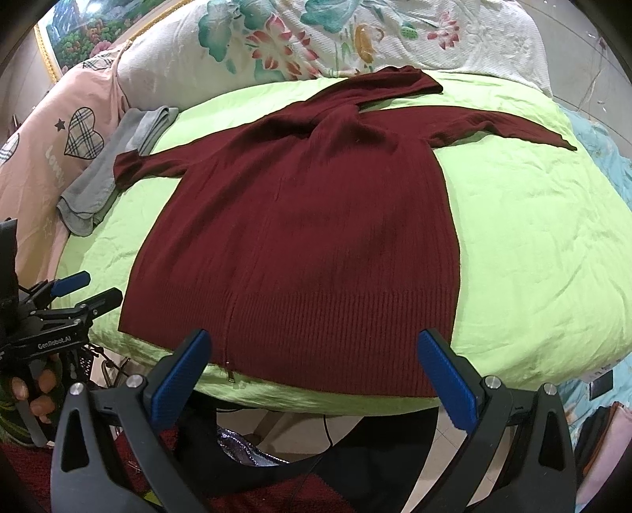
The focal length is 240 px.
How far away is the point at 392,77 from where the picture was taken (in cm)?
40.4

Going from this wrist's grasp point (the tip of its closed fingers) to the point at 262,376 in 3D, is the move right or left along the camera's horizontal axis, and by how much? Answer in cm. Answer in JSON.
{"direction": "left", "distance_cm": 4.7}

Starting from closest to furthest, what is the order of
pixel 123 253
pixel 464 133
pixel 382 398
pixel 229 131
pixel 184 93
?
1. pixel 382 398
2. pixel 464 133
3. pixel 123 253
4. pixel 229 131
5. pixel 184 93

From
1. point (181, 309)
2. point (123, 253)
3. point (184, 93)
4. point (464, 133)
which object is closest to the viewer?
point (181, 309)

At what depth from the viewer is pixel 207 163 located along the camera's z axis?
40.6 centimetres

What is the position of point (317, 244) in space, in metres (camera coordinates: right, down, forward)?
(0.004, -0.017, 0.251)

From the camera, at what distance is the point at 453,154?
0.957ft

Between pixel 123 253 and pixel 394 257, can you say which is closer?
pixel 394 257

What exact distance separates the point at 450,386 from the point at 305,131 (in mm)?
433

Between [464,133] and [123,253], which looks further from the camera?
[123,253]

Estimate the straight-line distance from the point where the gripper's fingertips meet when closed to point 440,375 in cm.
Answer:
7.0

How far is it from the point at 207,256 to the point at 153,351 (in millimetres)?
149

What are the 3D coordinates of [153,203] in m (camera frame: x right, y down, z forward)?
(-0.329, -0.117, 0.414)

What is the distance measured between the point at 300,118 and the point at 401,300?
1.205ft

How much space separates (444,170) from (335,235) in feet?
0.585

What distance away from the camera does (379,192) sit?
0.261 metres

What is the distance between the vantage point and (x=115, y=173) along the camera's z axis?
0.458 metres

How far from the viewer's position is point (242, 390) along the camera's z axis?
0.693ft

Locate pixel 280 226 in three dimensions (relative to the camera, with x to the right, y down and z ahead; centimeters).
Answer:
(-3.9, -4.1, 28.6)

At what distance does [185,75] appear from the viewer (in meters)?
0.509

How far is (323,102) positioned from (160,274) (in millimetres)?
428

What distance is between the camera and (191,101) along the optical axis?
0.594 metres

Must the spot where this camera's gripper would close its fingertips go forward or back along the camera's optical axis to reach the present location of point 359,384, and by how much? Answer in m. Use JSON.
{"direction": "forward", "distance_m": 0.041}

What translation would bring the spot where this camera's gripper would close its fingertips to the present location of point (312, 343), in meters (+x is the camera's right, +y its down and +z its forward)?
(-0.002, 0.032, 0.066)

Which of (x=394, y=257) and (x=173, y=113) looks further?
(x=173, y=113)

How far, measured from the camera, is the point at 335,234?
0.819 feet

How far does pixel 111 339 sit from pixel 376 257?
0.407 metres
